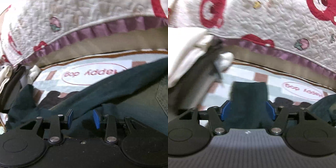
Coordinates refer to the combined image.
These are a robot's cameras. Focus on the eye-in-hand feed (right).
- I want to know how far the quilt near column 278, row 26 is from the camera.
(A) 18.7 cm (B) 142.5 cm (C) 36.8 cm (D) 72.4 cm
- (C) 36.8 cm
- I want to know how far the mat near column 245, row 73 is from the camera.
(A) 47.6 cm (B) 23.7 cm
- (A) 47.6 cm
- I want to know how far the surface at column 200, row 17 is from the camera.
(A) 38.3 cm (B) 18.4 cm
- (A) 38.3 cm
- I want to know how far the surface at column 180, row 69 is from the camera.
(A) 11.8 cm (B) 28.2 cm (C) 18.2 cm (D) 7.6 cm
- (C) 18.2 cm
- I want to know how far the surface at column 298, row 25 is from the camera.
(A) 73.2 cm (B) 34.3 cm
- (B) 34.3 cm
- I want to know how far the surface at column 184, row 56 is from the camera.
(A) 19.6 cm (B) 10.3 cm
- (A) 19.6 cm
